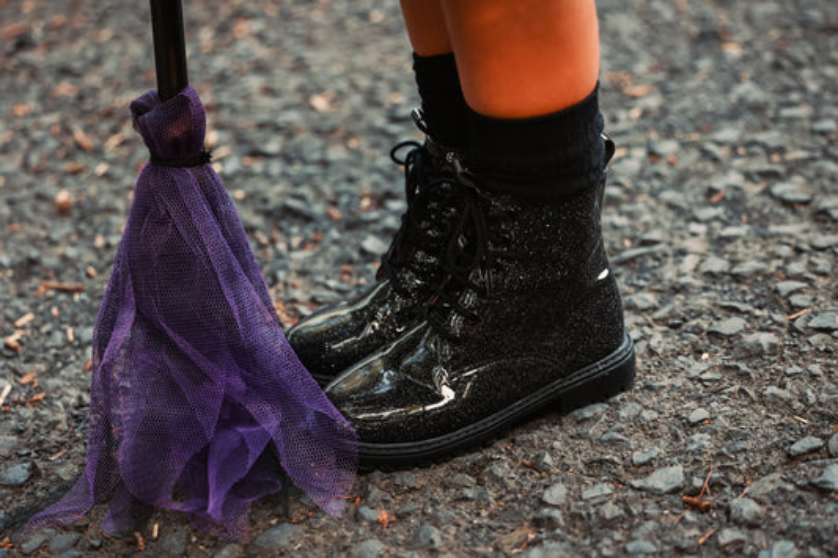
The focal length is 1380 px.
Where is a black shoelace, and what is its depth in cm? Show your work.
Pixel: (463, 264)
Opposite edges: (447, 337), (475, 186)
Size in the image = sqrt((475 - 447)^2 + (337 - 186)^2) = 154 px
Real size ≈ 10.1 cm
Distance = focal length * real size / size in the image = 1380 * 10.1 / 154 = 90.5 cm
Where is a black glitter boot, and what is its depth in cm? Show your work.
Pixel: (499, 332)
Opposite edges: (363, 461), (612, 153)
Size in the image = sqrt((612 - 363)^2 + (461 - 153)^2) = 396 px
Real size ≈ 25.9 cm
Distance = focal length * real size / size in the image = 1380 * 25.9 / 396 = 90.3 cm
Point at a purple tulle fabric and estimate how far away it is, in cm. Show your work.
Pixel: (195, 360)
Opposite edges: (154, 93), (224, 536)
Size in the image = sqrt((224 - 154)^2 + (536 - 93)^2) = 448 px
Real size ≈ 28.7 cm
Distance = focal length * real size / size in the image = 1380 * 28.7 / 448 = 88.4 cm
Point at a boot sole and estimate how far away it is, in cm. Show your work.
Pixel: (513, 414)
Opposite edges: (365, 467), (632, 367)
Size in the image = sqrt((632 - 365)^2 + (467 - 367)^2) = 285 px
Real size ≈ 19.2 cm
Distance = focal length * real size / size in the image = 1380 * 19.2 / 285 = 93.0 cm
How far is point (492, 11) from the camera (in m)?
0.820
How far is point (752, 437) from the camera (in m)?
0.903
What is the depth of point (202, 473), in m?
0.887
